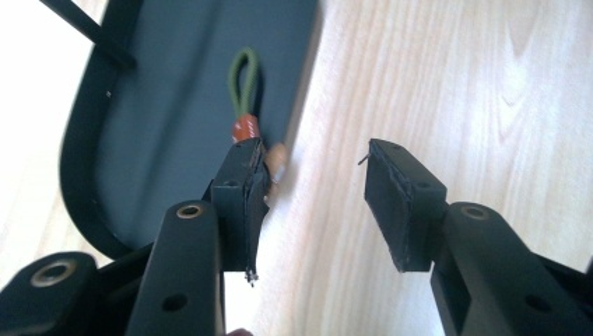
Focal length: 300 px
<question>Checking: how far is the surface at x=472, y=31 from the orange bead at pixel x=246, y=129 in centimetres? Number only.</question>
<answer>20</answer>
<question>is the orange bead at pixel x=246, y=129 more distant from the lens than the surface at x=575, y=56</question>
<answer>no</answer>
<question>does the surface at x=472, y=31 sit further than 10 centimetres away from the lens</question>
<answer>yes</answer>
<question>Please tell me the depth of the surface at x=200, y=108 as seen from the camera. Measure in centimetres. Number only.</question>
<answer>25</answer>
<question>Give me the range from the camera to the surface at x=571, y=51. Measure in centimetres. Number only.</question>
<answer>25</answer>
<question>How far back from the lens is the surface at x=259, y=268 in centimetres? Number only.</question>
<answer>23</answer>
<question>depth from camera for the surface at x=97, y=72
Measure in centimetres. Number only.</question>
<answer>23</answer>
